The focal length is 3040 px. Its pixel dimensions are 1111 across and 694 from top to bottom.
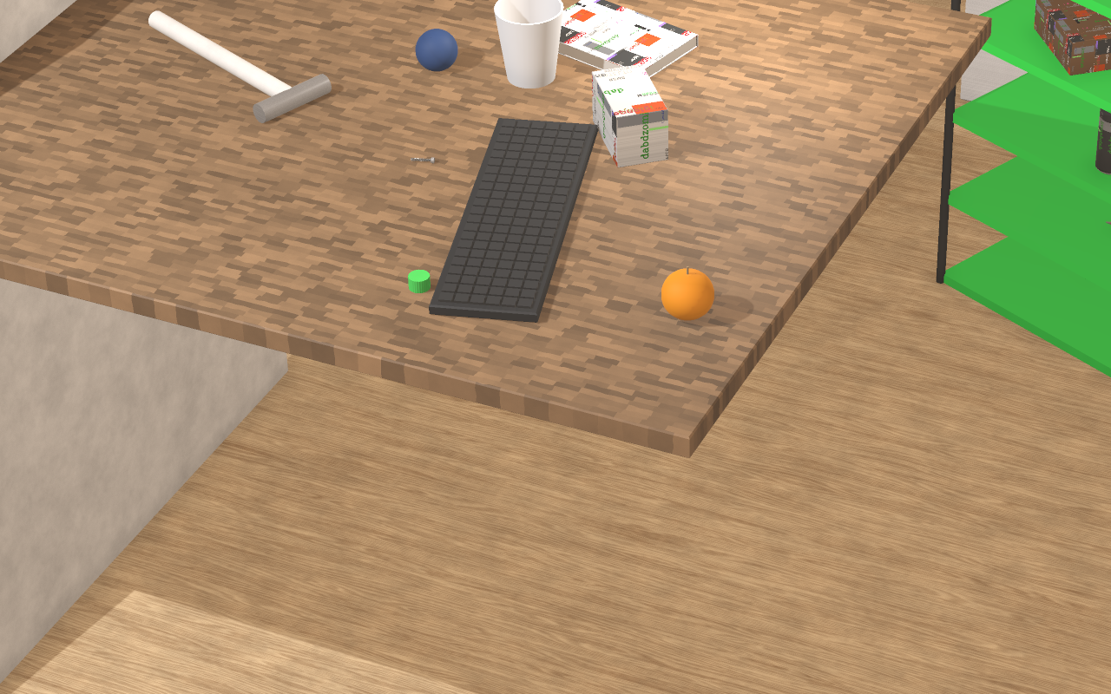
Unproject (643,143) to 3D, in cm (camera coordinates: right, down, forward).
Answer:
(11.1, -25.6, 383.1)

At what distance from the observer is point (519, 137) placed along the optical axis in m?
3.877

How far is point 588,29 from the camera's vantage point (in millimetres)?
4098

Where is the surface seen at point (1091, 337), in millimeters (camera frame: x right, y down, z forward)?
(898, -15, 5097)

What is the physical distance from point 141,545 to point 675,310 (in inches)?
58.29

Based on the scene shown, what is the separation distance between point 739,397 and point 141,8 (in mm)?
1307

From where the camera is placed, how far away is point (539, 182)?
3.787 m

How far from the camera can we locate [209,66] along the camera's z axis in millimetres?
4081

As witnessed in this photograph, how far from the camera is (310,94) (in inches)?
156.75

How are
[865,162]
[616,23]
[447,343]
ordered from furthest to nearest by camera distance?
[616,23] > [865,162] > [447,343]

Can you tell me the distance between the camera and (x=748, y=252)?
367.6cm

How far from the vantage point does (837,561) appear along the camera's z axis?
183.47 inches

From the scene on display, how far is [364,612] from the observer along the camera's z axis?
4.593m

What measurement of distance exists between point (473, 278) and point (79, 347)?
1.046m

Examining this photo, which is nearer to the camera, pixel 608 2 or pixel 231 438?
pixel 608 2

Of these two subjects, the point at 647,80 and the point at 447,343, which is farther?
the point at 647,80

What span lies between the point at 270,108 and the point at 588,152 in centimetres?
42.7
